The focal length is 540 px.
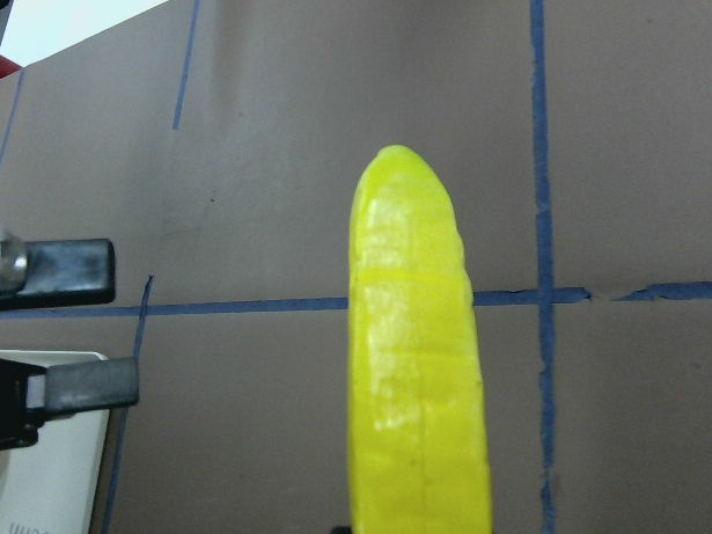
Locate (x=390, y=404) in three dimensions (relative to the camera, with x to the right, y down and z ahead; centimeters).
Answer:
(0.7, 2.9, 11.1)

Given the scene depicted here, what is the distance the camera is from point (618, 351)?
0.317 meters

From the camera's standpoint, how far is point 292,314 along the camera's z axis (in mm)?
451

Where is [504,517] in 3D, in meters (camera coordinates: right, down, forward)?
(0.091, 0.153, 0.326)

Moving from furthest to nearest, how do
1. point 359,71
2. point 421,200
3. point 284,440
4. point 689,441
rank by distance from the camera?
point 359,71 → point 284,440 → point 689,441 → point 421,200

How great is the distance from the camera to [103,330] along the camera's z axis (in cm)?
57.7

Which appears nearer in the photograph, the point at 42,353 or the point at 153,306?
the point at 153,306

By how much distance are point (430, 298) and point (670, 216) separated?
271mm

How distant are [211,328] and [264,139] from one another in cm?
18.8

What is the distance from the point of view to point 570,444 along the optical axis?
31.8 centimetres

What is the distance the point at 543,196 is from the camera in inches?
14.37

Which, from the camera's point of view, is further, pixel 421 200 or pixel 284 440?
pixel 284 440

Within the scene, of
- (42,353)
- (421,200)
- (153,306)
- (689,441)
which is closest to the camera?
(421,200)

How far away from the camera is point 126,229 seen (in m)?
0.602

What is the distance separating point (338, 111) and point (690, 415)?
13.94 inches

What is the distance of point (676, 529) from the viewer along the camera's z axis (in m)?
0.281

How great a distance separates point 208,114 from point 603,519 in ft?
1.675

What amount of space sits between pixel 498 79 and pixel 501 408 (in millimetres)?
242

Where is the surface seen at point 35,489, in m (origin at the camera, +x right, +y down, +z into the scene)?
(-0.339, 0.235, 0.567)

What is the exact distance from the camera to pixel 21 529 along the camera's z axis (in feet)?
1.844

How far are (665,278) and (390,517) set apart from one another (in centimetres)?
27.6

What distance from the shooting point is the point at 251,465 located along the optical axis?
43.4 cm

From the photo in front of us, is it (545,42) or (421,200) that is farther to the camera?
(545,42)
